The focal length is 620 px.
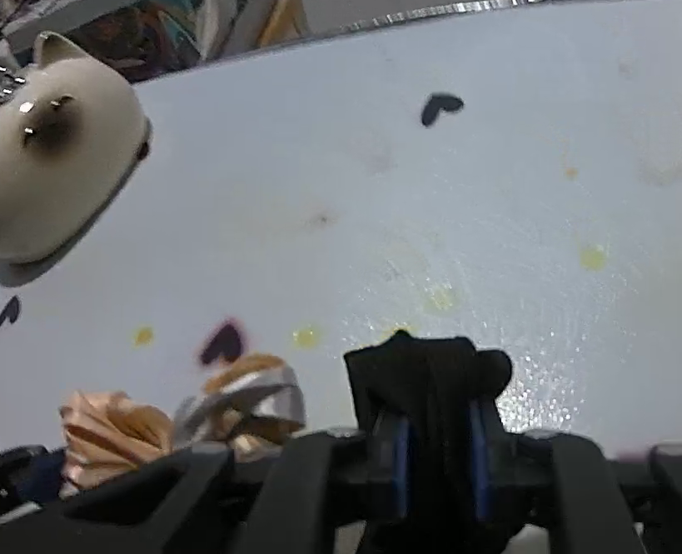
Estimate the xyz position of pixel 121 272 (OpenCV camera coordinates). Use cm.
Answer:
(-15.5, -0.3, 41.7)

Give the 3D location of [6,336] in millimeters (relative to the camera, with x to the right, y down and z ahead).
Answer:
(-264, 47, 432)

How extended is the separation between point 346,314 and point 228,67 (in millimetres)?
304

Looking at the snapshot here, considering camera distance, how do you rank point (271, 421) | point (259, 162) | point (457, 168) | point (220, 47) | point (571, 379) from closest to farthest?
1. point (271, 421)
2. point (571, 379)
3. point (457, 168)
4. point (259, 162)
5. point (220, 47)

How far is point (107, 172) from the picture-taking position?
1.519 feet

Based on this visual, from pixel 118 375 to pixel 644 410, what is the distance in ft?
0.97

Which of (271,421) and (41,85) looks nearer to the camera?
(271,421)

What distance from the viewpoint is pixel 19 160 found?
0.41 meters

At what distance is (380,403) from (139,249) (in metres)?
0.33

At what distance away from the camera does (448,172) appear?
0.36m

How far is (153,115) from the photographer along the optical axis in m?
0.53

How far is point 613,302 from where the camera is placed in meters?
0.27

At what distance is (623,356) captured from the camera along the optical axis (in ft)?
0.84

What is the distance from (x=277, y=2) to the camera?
1.10 m

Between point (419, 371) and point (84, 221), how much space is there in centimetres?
40.0

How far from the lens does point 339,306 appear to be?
1.086 feet

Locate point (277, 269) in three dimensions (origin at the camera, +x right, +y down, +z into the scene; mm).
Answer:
(-37, -4, 363)

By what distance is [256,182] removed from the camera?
0.42 m

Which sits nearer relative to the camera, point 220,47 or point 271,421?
point 271,421

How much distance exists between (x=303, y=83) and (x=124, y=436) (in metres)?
0.34

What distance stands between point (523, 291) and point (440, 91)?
0.566 feet

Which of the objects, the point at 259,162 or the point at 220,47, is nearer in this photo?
the point at 259,162

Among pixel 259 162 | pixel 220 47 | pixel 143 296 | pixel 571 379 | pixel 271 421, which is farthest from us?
pixel 220 47
